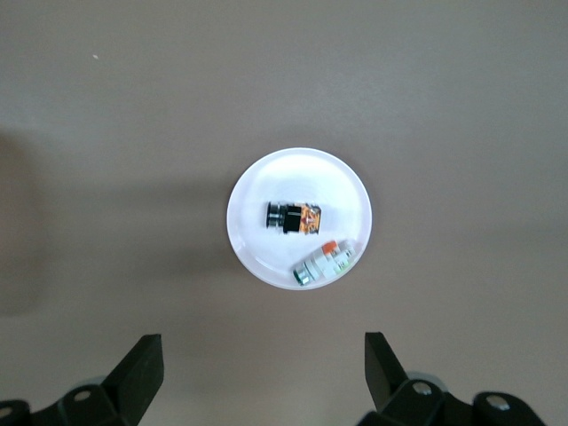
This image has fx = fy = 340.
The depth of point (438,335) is 48.5 centimeters.
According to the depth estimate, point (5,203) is 44.8 centimeters from the camera.
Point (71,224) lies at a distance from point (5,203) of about 8.8 centimeters.
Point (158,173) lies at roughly 44.0 centimeters from the camera.
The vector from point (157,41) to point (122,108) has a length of 9.2 centimeters.
